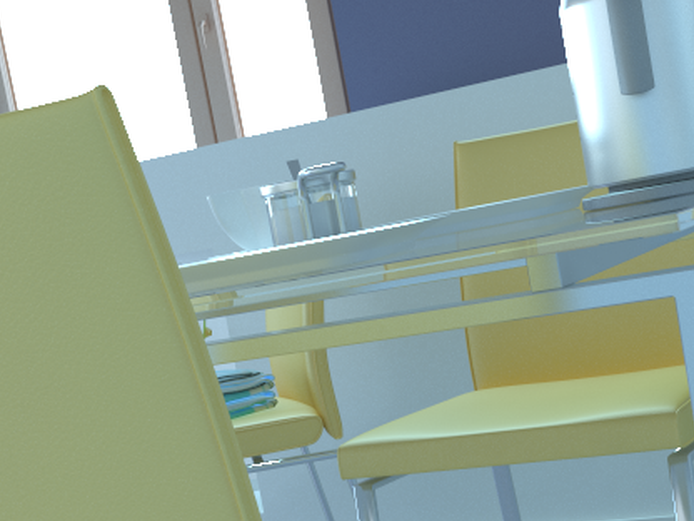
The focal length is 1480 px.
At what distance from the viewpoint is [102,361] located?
697 millimetres

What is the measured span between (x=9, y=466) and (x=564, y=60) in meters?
4.05

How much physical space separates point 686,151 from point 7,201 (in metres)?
0.74

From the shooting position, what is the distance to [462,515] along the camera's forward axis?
2.52 m

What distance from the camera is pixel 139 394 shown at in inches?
27.6

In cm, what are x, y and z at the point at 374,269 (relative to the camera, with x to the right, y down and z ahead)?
(2, 1, 96)

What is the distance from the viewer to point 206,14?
5137mm

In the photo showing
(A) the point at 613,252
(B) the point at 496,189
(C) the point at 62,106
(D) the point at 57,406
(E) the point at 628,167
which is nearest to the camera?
(C) the point at 62,106

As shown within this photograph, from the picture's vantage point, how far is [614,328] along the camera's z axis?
1.89 m

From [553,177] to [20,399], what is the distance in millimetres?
1321

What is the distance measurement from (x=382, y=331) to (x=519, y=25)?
3783 mm

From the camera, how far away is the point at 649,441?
148 cm

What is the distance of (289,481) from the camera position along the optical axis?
265 centimetres

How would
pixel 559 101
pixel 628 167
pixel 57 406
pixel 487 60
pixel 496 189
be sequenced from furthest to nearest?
pixel 487 60 > pixel 559 101 > pixel 496 189 > pixel 628 167 > pixel 57 406

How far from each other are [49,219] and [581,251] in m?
0.44

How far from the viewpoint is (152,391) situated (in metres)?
0.70

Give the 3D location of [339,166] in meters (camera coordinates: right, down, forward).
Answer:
(-0.01, -0.08, 1.28)

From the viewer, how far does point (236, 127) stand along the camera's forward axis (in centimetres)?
515

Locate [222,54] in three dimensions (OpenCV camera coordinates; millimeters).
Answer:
(-427, -700, 5142)

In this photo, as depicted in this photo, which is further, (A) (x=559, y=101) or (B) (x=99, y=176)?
(A) (x=559, y=101)

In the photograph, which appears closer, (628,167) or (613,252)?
(613,252)

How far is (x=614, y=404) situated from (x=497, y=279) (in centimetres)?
43
